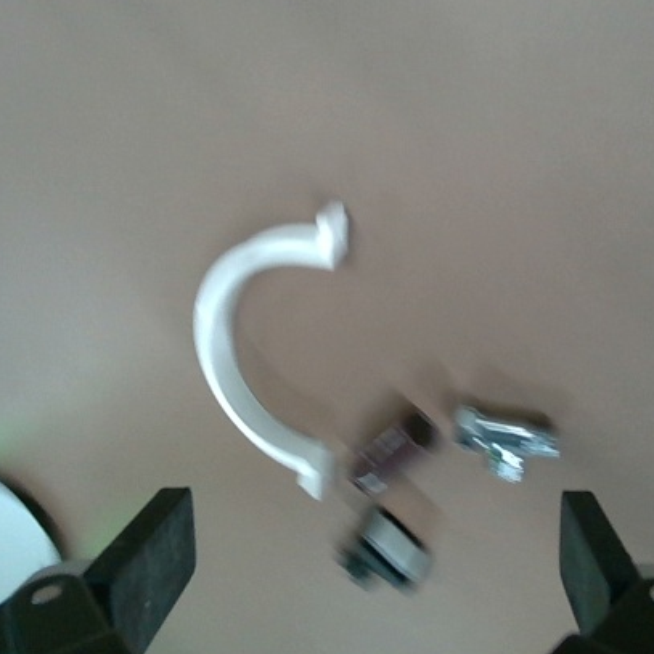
wrist frame vert delta from the gripper axis to the white curved clamp located at (x=317, y=243) (centimeters; positive means down) = -7.1
the white curved clamp located at (x=317, y=243) along-axis offset from the fingertips (centimeters) = 20.6
the white curved clamp located at (x=317, y=243) horizontal side vs hand = left
